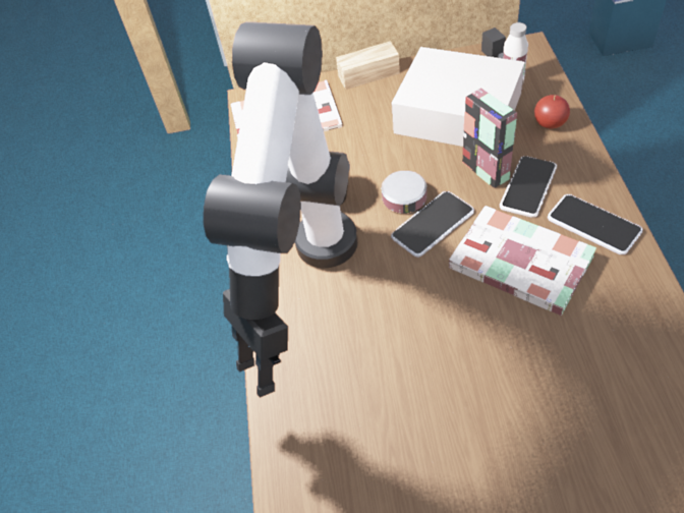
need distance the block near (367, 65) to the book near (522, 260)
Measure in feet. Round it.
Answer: 2
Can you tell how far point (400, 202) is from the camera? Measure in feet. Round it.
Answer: 4
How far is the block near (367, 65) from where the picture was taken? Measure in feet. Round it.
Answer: 5
